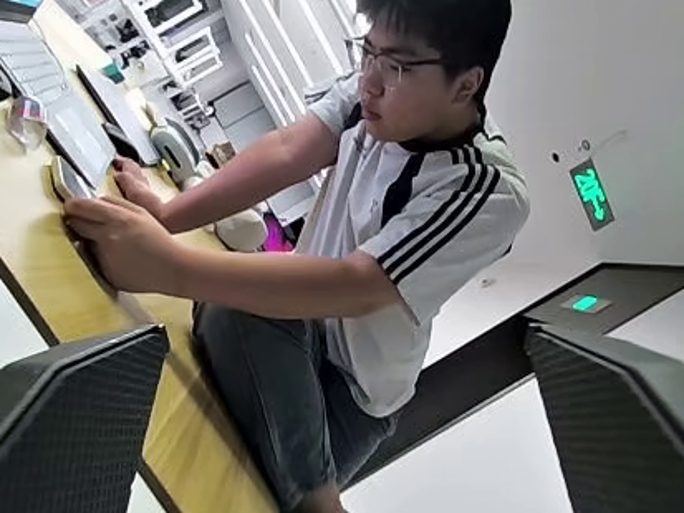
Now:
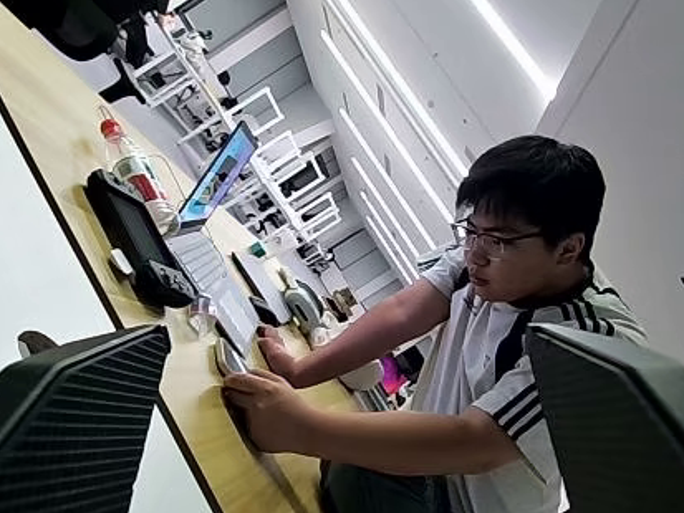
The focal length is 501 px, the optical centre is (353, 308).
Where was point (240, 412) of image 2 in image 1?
[89, 245]
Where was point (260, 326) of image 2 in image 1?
[117, 159]
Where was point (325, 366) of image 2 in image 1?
[198, 209]
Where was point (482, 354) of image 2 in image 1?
[370, 200]
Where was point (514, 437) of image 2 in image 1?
[395, 281]
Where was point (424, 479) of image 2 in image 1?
[303, 323]
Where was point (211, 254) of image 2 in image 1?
[43, 56]
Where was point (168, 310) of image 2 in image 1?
out of view
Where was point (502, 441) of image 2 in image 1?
[384, 284]
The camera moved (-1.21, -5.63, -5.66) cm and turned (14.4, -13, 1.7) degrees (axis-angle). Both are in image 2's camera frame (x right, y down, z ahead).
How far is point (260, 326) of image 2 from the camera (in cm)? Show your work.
Same point in image 1: (117, 159)
Lens distortion: small
Corrected for the turn = (117, 159) rotated by (-14.4, 13, -1.7) degrees = (249, 300)
Shift in y = 300 - 326 = -26 px
Pixels from centre = 300 - 308 = -8 px
Depth = (focal length × move down - pixels from centre × move ahead) / shift = (501 × (-5.63) - (-8) × (-5.66)) / (-26) = (-2820.63 - 45.28) / (-26) = -2865.91 / (-26) = 110.2 cm
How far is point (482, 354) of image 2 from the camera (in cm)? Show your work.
Same point in image 1: (370, 200)
Lens distortion: small
Corrected for the turn = (370, 200) rotated by (-14.4, 13, -1.7) degrees = (484, 324)
Shift in y = 324 - 354 = -30 px
Pixels from centre = 324 - 308 = 16 px
Depth = (focal length × move down - pixels from centre × move ahead) / shift = (501 × (-5.63) - 16 × (-5.66)) / (-30) = (-2820.63 - (-90.56)) / (-30) = -2730.07 / (-30) = 91.0 cm
